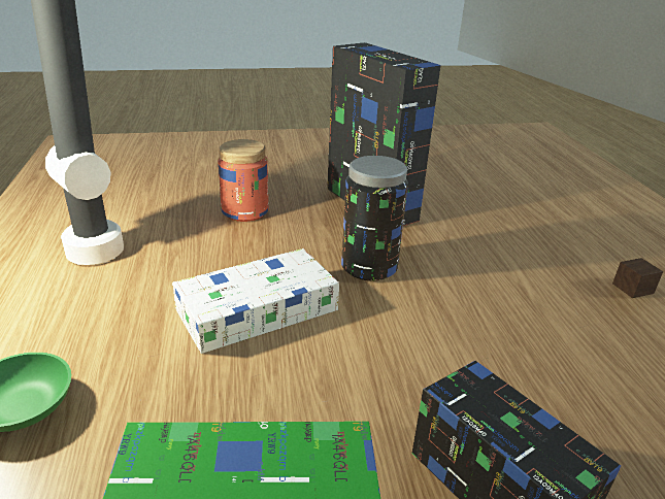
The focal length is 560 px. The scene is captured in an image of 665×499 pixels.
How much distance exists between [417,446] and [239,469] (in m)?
0.188

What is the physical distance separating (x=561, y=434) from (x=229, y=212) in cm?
56.4

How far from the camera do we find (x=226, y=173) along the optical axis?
31.82 inches

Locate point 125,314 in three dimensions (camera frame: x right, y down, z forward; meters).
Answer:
(-0.240, 0.076, 0.639)

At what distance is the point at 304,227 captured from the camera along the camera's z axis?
839 mm

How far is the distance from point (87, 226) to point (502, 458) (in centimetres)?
56.3

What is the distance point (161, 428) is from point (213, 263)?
15.24 inches

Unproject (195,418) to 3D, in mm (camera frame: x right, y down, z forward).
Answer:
(-127, 156, 511)

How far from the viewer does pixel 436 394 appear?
0.445 metres

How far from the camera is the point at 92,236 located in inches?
28.29

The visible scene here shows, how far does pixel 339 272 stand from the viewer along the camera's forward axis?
2.414 ft

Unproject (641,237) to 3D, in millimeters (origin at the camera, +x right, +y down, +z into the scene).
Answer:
(452, -17, 851)

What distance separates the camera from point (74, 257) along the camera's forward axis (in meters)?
0.716

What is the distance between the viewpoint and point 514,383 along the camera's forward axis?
1.879 ft

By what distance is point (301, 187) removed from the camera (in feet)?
3.160

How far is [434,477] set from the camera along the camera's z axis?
470 mm

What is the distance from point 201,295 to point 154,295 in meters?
0.097
